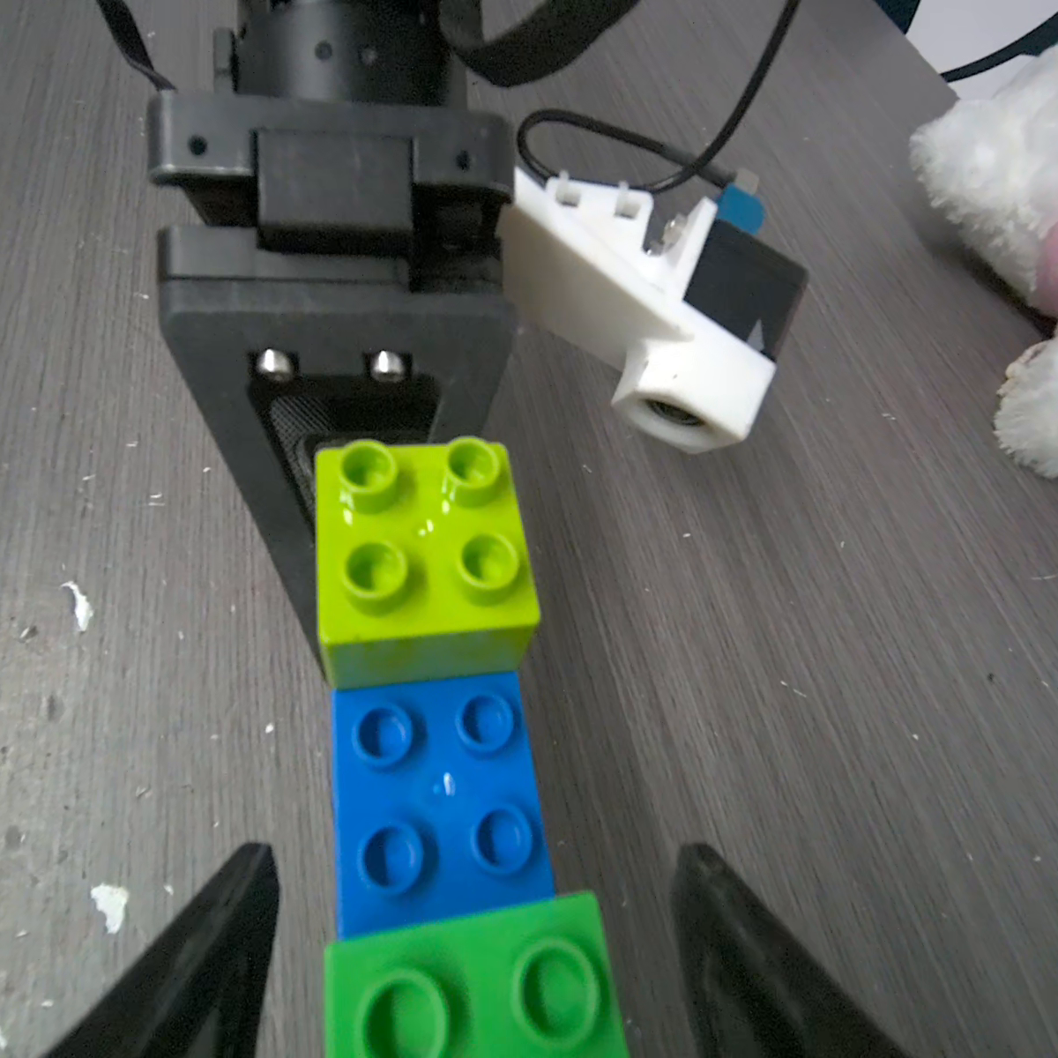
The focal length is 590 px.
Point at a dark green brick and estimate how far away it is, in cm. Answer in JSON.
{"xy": [471, 989], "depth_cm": 6.5}
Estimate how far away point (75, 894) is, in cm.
14.2
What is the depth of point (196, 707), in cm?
16.4
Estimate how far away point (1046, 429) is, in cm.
24.1
